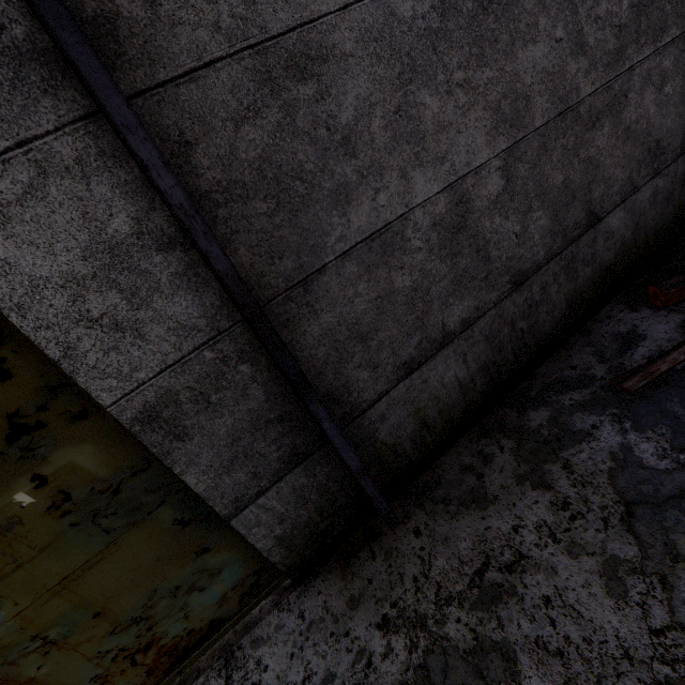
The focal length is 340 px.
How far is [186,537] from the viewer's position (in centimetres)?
288

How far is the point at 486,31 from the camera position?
105 inches

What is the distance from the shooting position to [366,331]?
2.90 meters

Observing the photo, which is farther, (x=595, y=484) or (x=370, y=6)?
(x=595, y=484)

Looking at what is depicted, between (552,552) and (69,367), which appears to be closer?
(69,367)

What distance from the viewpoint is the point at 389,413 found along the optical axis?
326cm

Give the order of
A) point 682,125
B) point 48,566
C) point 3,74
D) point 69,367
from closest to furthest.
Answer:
point 3,74
point 69,367
point 48,566
point 682,125

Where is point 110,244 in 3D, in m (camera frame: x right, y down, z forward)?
(-1.32, -0.56, 1.95)

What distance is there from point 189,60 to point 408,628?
162 inches

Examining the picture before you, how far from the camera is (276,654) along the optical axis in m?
2.94

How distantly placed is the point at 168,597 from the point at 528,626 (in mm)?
2856

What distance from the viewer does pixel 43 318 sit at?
74.7 inches

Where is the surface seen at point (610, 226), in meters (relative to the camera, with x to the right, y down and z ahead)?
(3.21, -1.39, 4.10)

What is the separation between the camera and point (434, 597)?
277cm

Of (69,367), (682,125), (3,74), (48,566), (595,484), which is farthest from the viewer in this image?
(682,125)

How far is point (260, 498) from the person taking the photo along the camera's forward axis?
2850mm

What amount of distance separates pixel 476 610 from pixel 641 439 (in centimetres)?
206

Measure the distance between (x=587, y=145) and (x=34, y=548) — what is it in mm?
5926

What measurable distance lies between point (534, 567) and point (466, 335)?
200 cm

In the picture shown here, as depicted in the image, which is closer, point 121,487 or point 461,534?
point 121,487

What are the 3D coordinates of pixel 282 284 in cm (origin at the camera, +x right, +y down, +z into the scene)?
(-43, -42, 246)

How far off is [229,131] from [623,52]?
4090 mm

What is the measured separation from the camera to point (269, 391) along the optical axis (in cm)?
263
